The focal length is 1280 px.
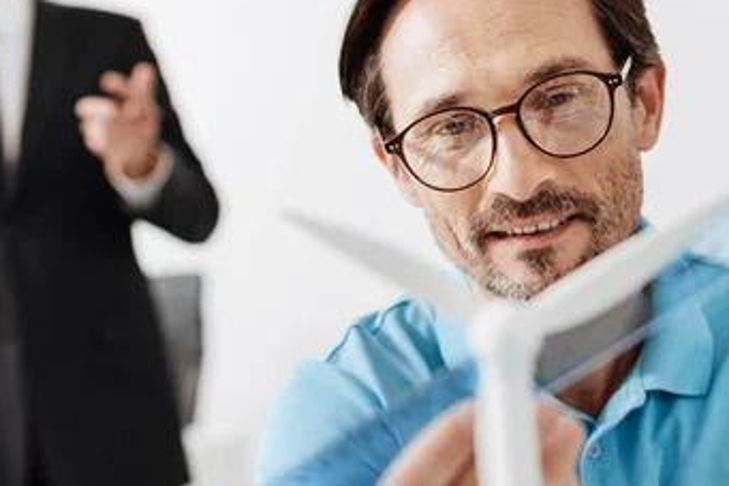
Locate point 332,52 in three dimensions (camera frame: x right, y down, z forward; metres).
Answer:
(-0.07, -0.40, 2.73)

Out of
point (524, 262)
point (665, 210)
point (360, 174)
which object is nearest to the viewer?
point (524, 262)

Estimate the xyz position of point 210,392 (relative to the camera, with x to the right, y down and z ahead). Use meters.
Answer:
(-0.35, 0.34, 2.95)

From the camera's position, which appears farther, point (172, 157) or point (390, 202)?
point (390, 202)

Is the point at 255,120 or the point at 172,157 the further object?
the point at 255,120

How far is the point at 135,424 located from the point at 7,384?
0.17m

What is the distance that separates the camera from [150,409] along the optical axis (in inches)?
65.7

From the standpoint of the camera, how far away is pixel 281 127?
2814mm

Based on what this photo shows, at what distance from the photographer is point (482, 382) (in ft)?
1.34

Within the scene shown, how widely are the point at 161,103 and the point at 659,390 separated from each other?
0.99 meters

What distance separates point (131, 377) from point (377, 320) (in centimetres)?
85

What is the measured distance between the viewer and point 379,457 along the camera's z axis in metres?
0.50

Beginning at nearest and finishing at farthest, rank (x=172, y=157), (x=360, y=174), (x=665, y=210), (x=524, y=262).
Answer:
1. (x=524, y=262)
2. (x=172, y=157)
3. (x=665, y=210)
4. (x=360, y=174)

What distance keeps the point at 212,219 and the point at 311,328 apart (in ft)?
4.08

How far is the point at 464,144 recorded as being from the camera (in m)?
0.80

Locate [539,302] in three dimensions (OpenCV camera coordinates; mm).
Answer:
(56, 19, 410)

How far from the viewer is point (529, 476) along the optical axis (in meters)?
0.39

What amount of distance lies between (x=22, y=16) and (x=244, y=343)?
4.41 ft

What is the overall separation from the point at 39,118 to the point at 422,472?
128cm

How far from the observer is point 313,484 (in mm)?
558

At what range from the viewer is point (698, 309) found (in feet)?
2.66

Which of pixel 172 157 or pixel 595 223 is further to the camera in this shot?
pixel 172 157

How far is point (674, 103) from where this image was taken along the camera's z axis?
2304 millimetres
